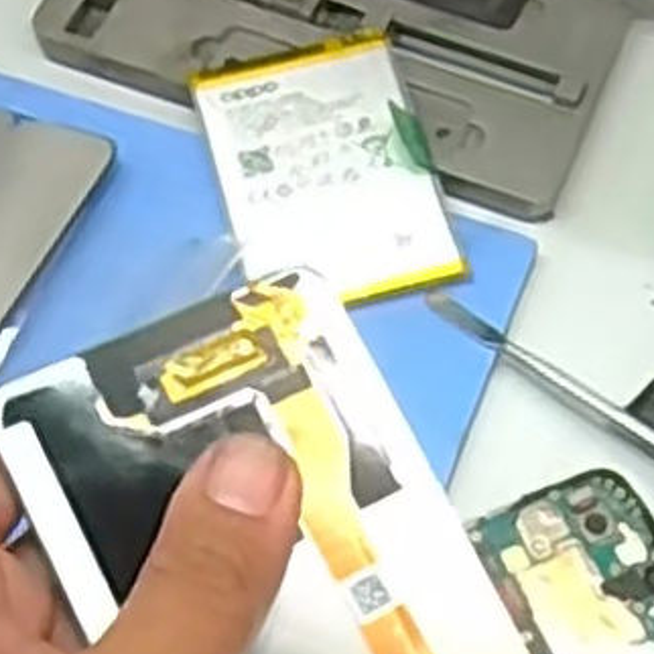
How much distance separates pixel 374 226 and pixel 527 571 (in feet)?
0.38

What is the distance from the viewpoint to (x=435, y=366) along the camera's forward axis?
0.40 m

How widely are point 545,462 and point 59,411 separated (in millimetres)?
167

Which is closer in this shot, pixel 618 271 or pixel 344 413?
pixel 344 413

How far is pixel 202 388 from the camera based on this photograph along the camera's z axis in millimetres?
267

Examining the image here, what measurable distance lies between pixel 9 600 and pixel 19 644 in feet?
0.04

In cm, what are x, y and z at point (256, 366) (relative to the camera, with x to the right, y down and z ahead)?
(-1.3, 0.8, 27.0)

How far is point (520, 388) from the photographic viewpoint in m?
0.40

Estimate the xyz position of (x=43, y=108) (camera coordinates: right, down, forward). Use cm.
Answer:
(-8.6, -6.7, 43.9)

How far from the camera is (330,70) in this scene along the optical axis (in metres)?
0.44

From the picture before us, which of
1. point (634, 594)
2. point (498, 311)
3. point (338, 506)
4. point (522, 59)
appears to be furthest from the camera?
point (522, 59)

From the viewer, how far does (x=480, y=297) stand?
40.9 centimetres

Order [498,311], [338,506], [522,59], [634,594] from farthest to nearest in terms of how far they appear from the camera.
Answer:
[522,59] > [498,311] > [634,594] > [338,506]

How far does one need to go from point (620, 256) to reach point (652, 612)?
119 millimetres

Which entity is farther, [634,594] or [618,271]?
[618,271]

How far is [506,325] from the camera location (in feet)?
1.34

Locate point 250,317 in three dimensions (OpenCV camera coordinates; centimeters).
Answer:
(-1.4, -0.2, 27.2)

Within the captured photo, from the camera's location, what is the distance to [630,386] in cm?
39.9

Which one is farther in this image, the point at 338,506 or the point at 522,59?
the point at 522,59

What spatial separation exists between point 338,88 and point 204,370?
7.46 inches

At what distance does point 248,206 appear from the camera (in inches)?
16.58

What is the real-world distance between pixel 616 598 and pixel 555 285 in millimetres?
104

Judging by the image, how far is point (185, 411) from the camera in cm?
26.5
